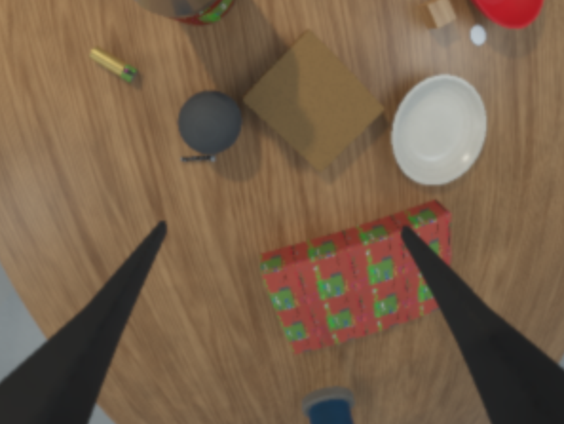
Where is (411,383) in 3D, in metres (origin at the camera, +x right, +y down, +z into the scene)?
(0.235, 0.318, 0.550)

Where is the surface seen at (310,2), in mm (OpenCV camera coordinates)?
(29, -187, 270)

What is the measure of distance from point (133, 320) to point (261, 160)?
0.29m

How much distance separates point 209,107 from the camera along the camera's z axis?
0.853 ft

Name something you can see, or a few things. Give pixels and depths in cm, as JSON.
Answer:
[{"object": "bowl", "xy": [439, 130], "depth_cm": 33.2}, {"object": "block", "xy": [437, 12], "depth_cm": 25.7}, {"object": "ball", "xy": [209, 122], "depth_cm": 26.1}, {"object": "box", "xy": [312, 101], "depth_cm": 29.0}, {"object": "book", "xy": [354, 278], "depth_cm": 37.1}, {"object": "battery", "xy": [112, 63], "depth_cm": 26.7}]

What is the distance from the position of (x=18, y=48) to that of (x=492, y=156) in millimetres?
556

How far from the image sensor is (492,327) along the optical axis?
0.08 m

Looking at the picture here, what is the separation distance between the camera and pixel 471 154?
1.096ft

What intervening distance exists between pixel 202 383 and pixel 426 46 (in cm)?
55.5

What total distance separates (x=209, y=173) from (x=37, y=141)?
0.669 ft

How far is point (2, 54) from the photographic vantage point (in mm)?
257

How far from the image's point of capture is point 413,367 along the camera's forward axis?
1.727 ft

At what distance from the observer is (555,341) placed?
0.59 m

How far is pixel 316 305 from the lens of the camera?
0.39 meters

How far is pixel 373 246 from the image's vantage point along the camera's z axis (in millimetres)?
353
